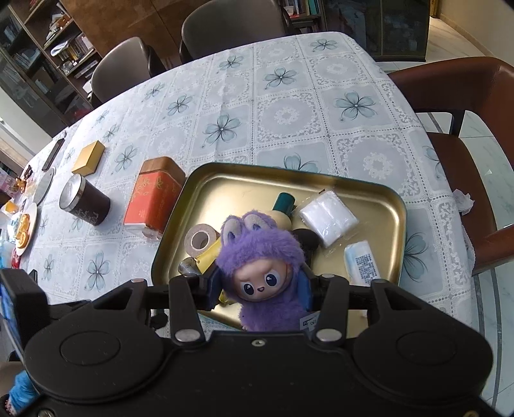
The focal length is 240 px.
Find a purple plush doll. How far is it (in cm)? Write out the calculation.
Location: (259, 259)
Edge pixels: (224, 272), (299, 269)
Size in pixels = √((299 − 224)² + (272 − 269)²) = 75 px
True size ≈ 3.9 cm
Distance = focal length × true size ÷ size in pixels = 240 × 3.9 ÷ 75 = 12.5 cm
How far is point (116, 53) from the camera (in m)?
0.960
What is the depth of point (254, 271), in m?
0.115
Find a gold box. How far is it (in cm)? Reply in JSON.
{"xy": [86, 164], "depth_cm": 48.6}
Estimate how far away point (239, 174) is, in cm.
35.1
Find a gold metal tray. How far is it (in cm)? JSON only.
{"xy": [217, 191], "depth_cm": 35.9}
